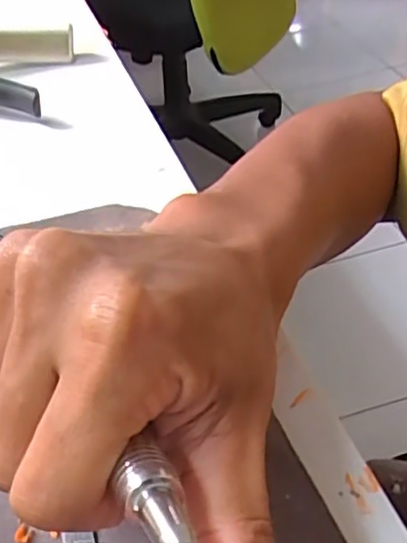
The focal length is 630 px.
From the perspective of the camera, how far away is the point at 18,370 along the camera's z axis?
144 mm

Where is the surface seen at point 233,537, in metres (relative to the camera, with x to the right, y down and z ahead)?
(0.006, 0.055, 0.126)

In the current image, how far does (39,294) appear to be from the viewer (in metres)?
0.14

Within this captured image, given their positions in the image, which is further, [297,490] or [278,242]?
[278,242]

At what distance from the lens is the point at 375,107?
35.9 centimetres

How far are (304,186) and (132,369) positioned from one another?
15.6 cm

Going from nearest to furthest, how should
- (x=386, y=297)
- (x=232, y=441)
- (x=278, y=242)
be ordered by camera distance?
(x=232, y=441)
(x=278, y=242)
(x=386, y=297)

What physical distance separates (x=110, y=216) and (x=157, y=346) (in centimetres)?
19.3

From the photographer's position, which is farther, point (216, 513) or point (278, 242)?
point (278, 242)

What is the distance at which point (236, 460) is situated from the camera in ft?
0.48

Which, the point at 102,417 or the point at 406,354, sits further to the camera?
the point at 406,354

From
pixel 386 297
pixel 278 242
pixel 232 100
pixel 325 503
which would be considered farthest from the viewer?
pixel 232 100

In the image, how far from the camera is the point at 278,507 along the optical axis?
19.8cm

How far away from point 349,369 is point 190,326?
41.33 inches

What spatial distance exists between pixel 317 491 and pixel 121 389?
0.10 meters

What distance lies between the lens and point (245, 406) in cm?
15.7

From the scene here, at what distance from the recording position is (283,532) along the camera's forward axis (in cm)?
19.2

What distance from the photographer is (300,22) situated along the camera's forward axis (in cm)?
236.5

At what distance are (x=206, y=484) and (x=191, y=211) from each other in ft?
0.36

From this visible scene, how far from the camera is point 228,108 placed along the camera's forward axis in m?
1.80

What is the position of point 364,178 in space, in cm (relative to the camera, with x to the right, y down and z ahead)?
(8.1, -4.6, 33.8)

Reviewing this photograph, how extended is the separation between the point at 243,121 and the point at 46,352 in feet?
5.58

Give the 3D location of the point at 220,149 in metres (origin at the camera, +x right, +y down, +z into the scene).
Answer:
(0.042, -0.313, 1.719)
